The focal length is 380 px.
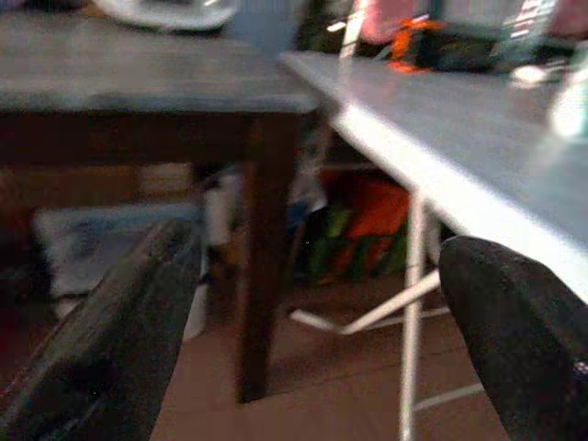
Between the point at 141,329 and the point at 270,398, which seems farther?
the point at 270,398

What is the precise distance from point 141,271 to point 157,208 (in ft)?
3.071

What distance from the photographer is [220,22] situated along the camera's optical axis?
2.373 ft

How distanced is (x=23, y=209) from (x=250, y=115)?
0.750 meters

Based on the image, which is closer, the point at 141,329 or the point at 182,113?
the point at 141,329

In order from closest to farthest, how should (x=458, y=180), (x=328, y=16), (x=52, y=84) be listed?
(x=458, y=180)
(x=52, y=84)
(x=328, y=16)

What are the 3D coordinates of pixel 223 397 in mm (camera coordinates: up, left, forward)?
(-412, 175, 858)

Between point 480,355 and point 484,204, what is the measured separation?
231mm

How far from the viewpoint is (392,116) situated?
17.40 inches

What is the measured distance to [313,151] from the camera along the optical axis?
2.932 feet

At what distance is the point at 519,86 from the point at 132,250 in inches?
34.00

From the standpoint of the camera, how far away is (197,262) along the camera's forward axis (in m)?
0.097

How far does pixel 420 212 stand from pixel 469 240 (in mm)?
611

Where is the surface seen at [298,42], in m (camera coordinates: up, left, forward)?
(0.480, 0.002, 1.002)

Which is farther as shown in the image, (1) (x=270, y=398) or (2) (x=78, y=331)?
(1) (x=270, y=398)

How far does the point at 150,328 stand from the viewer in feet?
0.225

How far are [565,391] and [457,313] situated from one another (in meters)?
0.034

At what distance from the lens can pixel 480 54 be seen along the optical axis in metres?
0.807

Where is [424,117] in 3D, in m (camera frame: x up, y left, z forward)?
(0.126, -0.155, 0.455)

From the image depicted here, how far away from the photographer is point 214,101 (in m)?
0.410

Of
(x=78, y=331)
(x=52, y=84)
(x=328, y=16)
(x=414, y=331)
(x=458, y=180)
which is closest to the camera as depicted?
(x=78, y=331)

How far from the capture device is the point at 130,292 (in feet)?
0.217

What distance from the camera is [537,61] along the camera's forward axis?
89.2 cm
